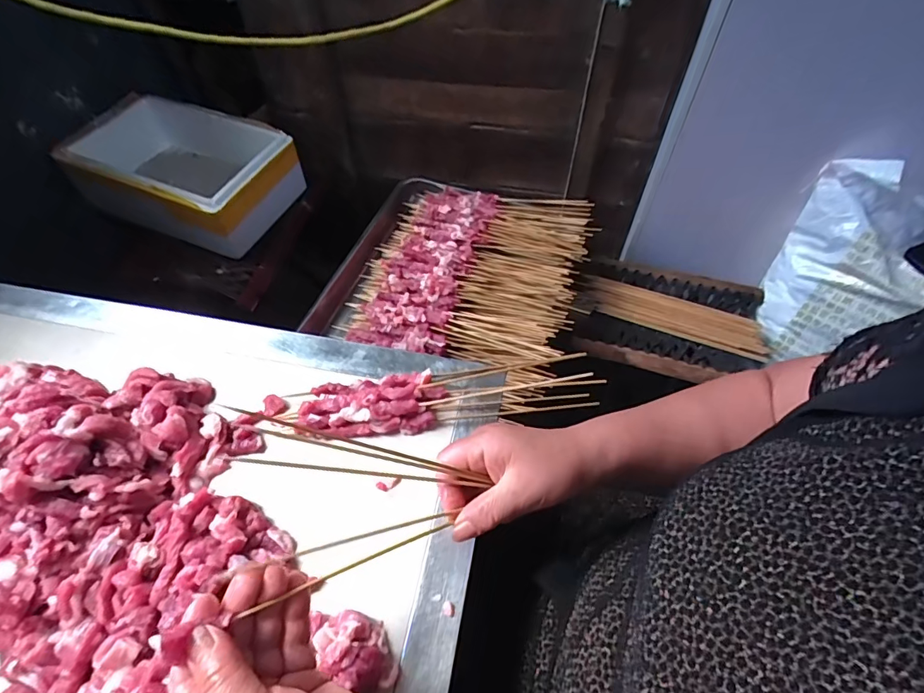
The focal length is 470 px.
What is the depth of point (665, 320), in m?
0.810
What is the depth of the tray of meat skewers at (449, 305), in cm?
74.7
